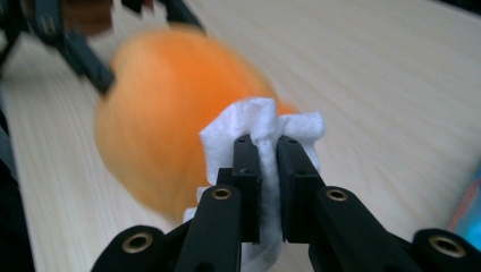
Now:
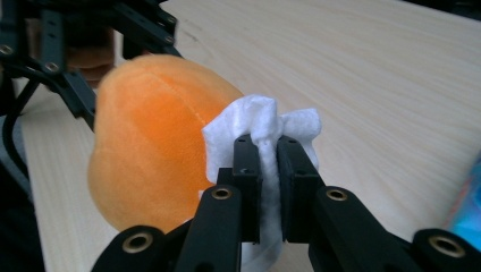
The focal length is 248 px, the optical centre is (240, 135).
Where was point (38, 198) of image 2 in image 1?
[23, 177]
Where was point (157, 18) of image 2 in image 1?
moved
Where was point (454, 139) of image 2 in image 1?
[458, 141]
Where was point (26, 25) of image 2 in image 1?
out of view
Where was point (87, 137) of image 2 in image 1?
[77, 111]
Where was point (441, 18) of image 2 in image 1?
[451, 15]
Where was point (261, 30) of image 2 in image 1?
[267, 11]
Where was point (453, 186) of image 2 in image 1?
[455, 187]
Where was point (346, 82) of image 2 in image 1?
[353, 74]
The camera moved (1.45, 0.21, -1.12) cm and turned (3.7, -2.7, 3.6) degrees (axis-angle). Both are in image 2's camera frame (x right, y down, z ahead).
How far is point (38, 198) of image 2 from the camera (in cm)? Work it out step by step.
Match in image 1: (23, 177)
Lens distortion: small
With the camera's turn undone = (23, 177) rotated by (-3.7, 2.7, -3.6) degrees = (43, 205)
Shift in y = 205 - 198 = 7 px, too small to triangulate
Estimated depth ≈ 22.6 cm
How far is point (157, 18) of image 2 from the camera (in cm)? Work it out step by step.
Match in image 1: it moved, so can't triangulate
Estimated depth ≈ 19.5 cm
